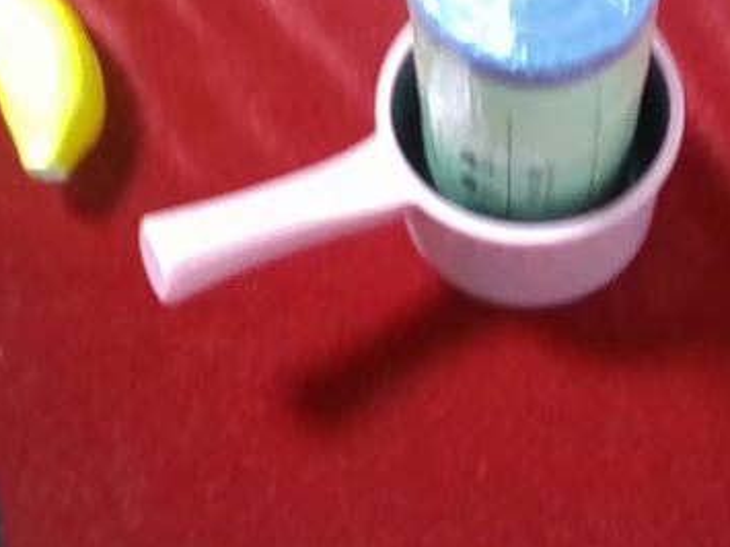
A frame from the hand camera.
The surface at <679, 35> from the surface at <589, 321>, distance?
A: 11.0 cm
B: 22.5 cm
C: 94.8 cm
D: 46.2 cm
A
Estimate how far from the lens the surface at <93, 177> is.
A: 70.5 cm
B: 24.2 cm
C: 14.2 cm
D: 41.3 cm
D
What is the depth value of the surface at <679, 35>?
A: 11.7 cm
B: 77.8 cm
C: 41.3 cm
D: 22.0 cm
C
